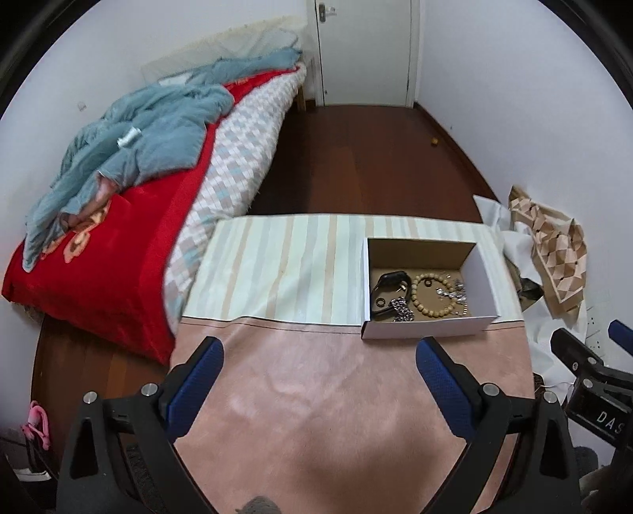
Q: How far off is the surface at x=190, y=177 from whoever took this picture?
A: 48.3cm
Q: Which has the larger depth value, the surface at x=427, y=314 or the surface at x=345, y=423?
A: the surface at x=427, y=314
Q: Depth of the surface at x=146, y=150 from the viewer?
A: 47.9cm
